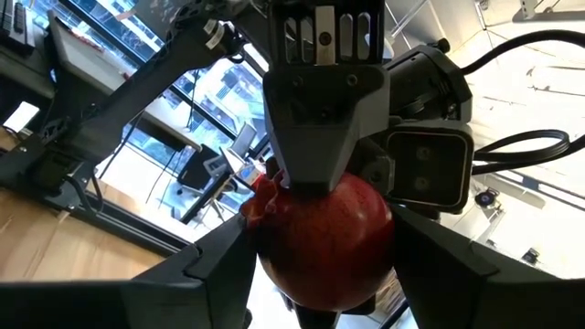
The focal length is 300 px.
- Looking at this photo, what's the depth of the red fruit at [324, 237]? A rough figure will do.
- about 0.08 m
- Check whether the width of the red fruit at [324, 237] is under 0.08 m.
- yes
